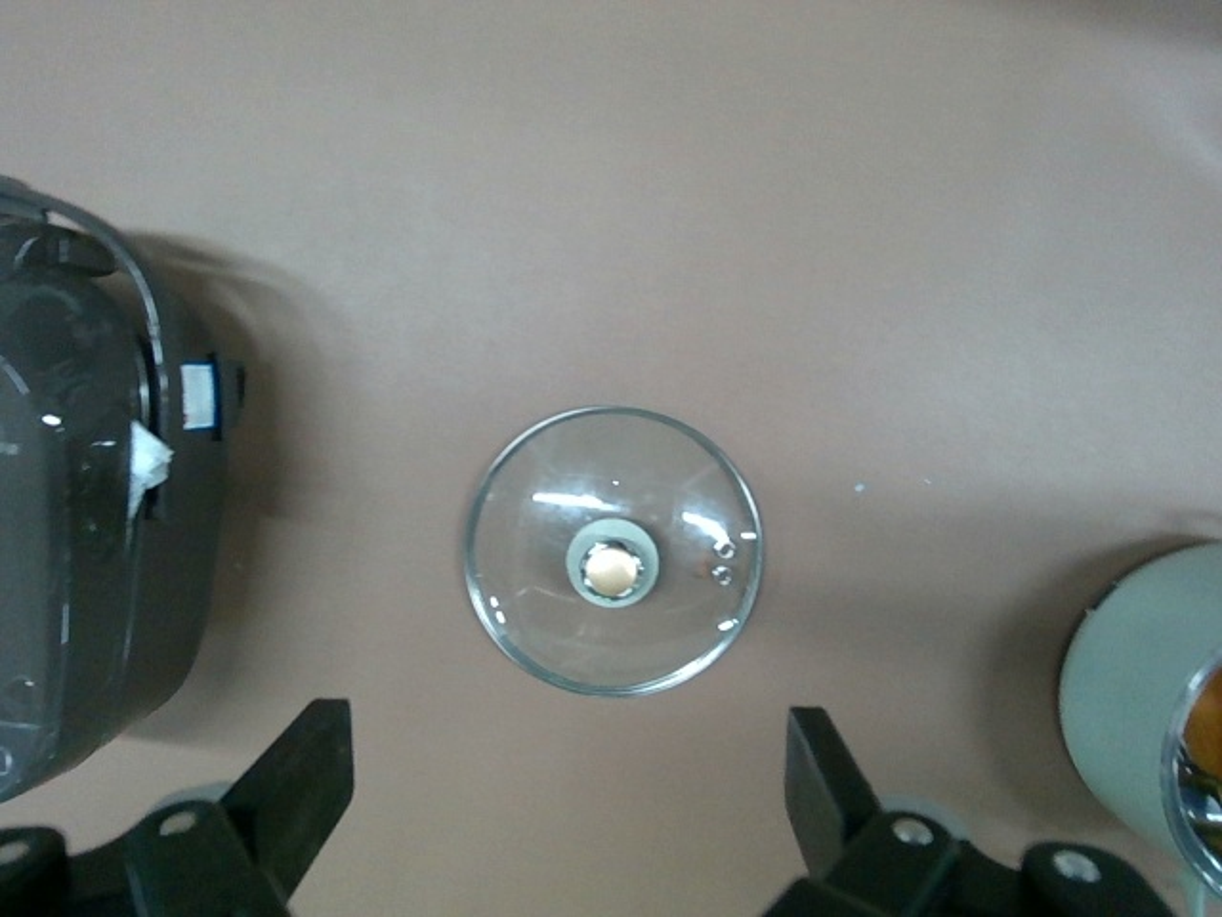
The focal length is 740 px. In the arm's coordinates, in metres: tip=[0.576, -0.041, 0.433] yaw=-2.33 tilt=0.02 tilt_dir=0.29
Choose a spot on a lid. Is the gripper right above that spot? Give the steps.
Lid: at (615, 547)
Going straight down, the gripper lands at: (614, 501)
Offset right in the image ≈ 0.001 m
Offset up in the image ≈ -0.029 m
Image right, in the arm's axes = (cos(yaw), sin(yaw)) = (cos(-2.33), sin(-2.33)) = (-0.688, -0.725)
Image up, in the arm's axes = (-sin(yaw), cos(yaw)) = (0.725, -0.688)
Move = offset right × image right + offset up × image up = 0.001 × (-0.688, -0.725) + (-0.029) × (0.725, -0.688) = (-0.022, 0.019) m
Goal = tip + move = (0.576, -0.041) + (-0.022, 0.019) = (0.554, -0.022) m
Distance to move = √((-0.022)² + 0.019²) = 0.029 m
Lined up (within 0.02 m)? 0.029 ≥ 0.02, so no
